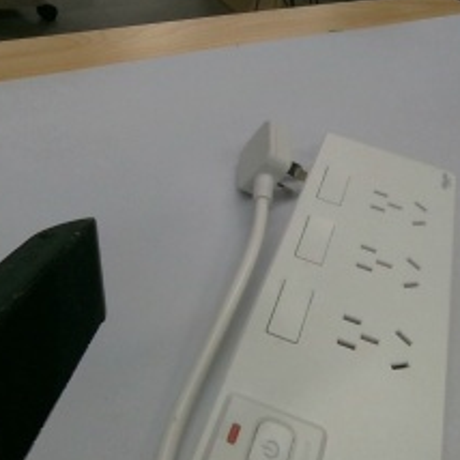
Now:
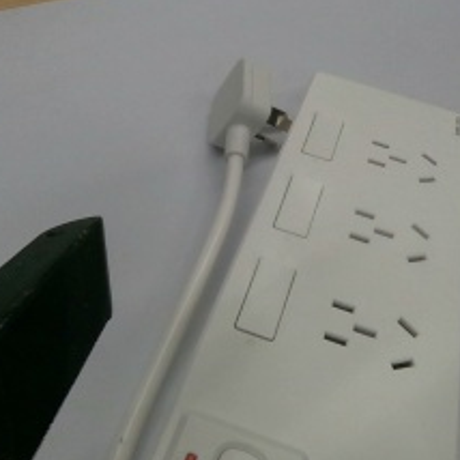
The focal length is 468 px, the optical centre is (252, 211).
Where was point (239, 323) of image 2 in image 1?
[270, 329]
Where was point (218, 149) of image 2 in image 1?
[246, 194]
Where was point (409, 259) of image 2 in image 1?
[405, 285]
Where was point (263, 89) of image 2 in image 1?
[285, 145]
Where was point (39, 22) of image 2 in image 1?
[92, 83]
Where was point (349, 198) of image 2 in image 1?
[355, 235]
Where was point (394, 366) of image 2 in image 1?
[393, 367]
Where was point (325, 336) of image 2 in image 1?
[338, 341]
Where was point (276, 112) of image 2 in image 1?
[294, 165]
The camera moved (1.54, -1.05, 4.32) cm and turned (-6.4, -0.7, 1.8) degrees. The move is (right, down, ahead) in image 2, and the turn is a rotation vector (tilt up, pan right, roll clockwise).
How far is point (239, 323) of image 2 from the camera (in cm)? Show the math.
In image 1: (270, 329)
Lens distortion: small
With the camera's turn undone = (270, 329) rotated by (6.4, 0.7, -1.8) degrees = (278, 274)
Disparity in y = 274 - 323 = -49 px
Pixels from centre = 274 - 211 = 63 px
Depth = (focal length × move down - pixels from centre × move ahead) / disparity = (468 × (-1.05) - 63 × 4.32) / (-49) = (-491.4 - 272.16) / (-49) = -763.56 / (-49) = 15.6 cm
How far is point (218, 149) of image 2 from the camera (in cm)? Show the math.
In image 1: (246, 194)
Lens distortion: small
With the camera's turn undone = (246, 194) rotated by (6.4, 0.7, -1.8) degrees = (250, 141)
Disparity in x = 250 - 218 = 32 px
Pixels from centre = 250 - 252 = -2 px
Depth = (focal length × move right - pixels from centre × move ahead) / disparity = (468 × 1.54 - (-2) × 4.32) / 32 = (720.72 - (-8.64)) / 32 = 729.36 / 32 = 22.8 cm
